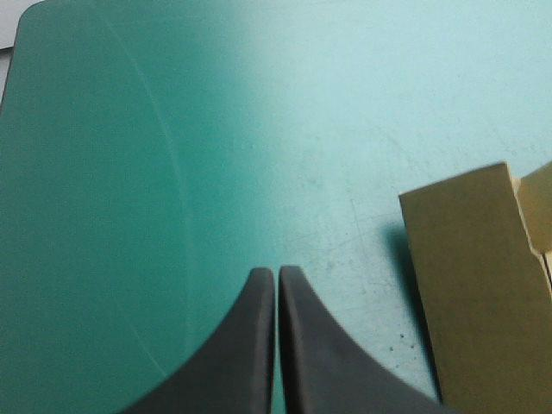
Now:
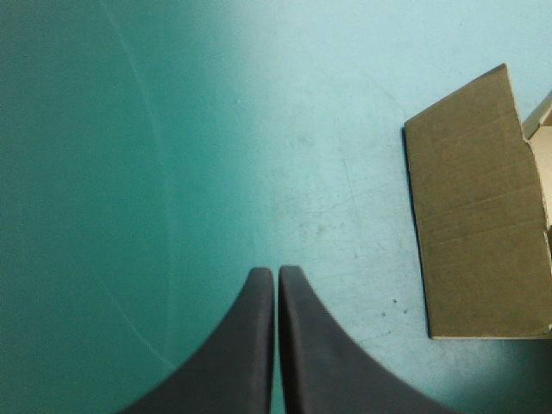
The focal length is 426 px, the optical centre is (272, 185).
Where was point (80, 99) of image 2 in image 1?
[112, 146]
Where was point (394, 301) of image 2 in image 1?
[401, 336]
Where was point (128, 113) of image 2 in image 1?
[154, 158]
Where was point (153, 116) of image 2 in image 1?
[176, 161]
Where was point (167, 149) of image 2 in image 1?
[188, 190]
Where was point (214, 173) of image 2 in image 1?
[230, 212]
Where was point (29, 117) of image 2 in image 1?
[67, 162]
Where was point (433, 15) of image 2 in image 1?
[433, 68]
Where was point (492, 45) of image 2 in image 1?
[489, 94]
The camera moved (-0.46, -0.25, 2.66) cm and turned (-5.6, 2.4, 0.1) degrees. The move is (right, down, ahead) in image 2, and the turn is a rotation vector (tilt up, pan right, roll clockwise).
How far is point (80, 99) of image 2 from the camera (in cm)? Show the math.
Same point in image 1: (112, 146)
Lens distortion: small
Corrected for the turn = (112, 146) rotated by (5.6, -2.4, -0.1) degrees = (89, 103)
Disparity in x = 89 - 80 = 9 px, too small to triangulate
Depth ≈ 33.1 cm
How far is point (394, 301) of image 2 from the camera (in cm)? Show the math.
Same point in image 1: (401, 336)
Lens distortion: small
Corrected for the turn = (401, 336) rotated by (5.6, -2.4, -0.1) degrees = (379, 289)
Disparity in x = 379 - 394 = -15 px
Pixels from centre = 379 - 272 = 107 px
Depth = (focal length · move right - pixels from centre · move ahead) / disparity = (426 · (-0.46) - 107 · 2.66) / (-15) = (-195.96 - 284.62) / (-15) = -480.58 / (-15) = 32.0 cm
